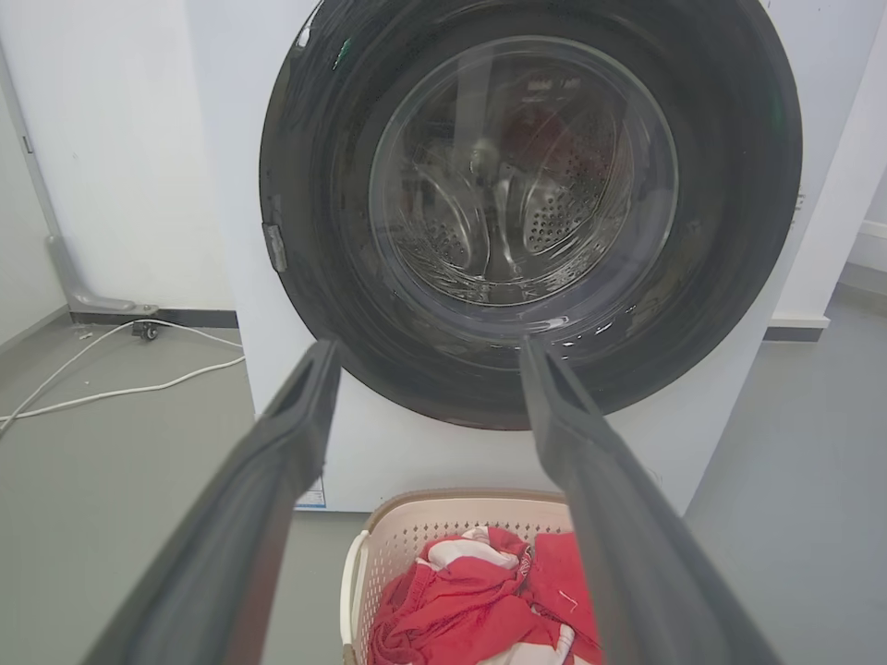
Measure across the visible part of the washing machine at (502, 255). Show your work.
True size ≈ 55.7 cm
Edge pixels: (227, 255), (785, 255)
Apparent size = 785 - 227 = 558 px
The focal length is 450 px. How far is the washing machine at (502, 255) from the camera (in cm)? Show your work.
Distance = focal length * true size / apparent size = 450 * 55.7 / 558 = 44.9 cm
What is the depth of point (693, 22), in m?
0.349
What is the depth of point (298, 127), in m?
0.390
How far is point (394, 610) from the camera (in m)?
0.517
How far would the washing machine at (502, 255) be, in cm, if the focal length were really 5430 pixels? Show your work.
Distance = focal length * true size / apparent size = 5430 * 55.7 / 558 = 542.0 cm
